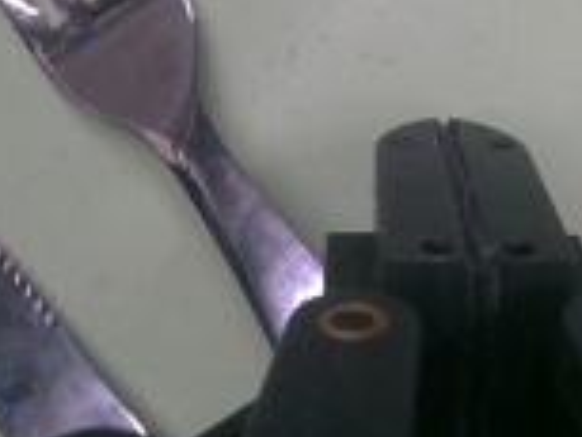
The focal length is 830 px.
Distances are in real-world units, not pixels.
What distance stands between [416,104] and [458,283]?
4.5 centimetres

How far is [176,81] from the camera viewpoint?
4.71 inches

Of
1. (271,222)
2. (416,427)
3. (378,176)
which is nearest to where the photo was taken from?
(416,427)

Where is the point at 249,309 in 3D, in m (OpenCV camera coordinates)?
(-0.005, 0.012, 0.115)

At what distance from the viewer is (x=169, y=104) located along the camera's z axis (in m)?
0.12

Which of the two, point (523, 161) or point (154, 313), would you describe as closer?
point (523, 161)

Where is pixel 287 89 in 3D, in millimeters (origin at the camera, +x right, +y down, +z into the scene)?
(0, -19, 118)

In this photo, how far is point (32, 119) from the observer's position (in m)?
0.12

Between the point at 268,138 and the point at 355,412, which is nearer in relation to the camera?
the point at 355,412

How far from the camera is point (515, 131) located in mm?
112

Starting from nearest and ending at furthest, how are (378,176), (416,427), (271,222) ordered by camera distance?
(416,427)
(378,176)
(271,222)

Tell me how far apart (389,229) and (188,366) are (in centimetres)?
4.6

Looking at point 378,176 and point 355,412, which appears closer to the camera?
point 355,412

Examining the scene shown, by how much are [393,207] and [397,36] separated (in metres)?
0.04

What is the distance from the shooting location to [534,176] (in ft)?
0.28

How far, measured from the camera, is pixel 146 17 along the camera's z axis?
0.12 meters

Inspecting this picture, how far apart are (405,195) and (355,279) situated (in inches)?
0.40

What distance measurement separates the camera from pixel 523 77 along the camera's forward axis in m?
0.11

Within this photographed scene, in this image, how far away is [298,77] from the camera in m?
0.12

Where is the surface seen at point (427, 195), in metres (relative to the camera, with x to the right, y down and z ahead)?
(0.014, -0.002, 0.084)

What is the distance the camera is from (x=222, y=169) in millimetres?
117
